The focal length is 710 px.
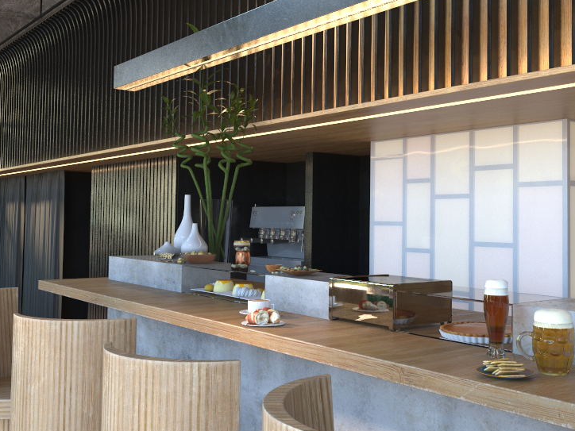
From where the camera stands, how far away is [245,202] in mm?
6803

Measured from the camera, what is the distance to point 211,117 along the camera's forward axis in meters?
4.92

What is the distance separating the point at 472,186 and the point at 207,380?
3005mm

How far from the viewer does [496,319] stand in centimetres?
205

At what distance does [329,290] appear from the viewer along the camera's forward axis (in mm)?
2848

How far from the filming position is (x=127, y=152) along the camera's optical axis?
6262 mm

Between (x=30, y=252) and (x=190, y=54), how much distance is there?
6561 millimetres

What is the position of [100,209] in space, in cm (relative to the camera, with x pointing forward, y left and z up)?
(779, 203, 6)

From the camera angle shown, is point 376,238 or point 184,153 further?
point 184,153

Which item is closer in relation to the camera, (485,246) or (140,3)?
(485,246)

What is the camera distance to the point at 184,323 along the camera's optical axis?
301 centimetres

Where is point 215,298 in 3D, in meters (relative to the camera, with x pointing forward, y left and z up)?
(3.60, 0.36, -0.42)

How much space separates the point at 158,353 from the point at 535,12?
271 centimetres

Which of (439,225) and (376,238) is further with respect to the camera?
(376,238)

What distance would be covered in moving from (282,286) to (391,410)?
80 cm

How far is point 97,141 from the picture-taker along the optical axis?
653 cm

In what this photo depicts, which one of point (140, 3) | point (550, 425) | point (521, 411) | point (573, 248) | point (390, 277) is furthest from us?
point (140, 3)

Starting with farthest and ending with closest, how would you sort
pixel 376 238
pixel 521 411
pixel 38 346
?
1. pixel 376 238
2. pixel 38 346
3. pixel 521 411

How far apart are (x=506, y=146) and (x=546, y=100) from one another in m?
0.89

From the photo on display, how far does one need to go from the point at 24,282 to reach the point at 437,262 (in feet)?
22.7

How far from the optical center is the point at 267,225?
645cm

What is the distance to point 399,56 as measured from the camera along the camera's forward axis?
3484 mm

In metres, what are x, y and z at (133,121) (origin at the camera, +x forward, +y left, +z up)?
(5.89, 1.27, 0.78)
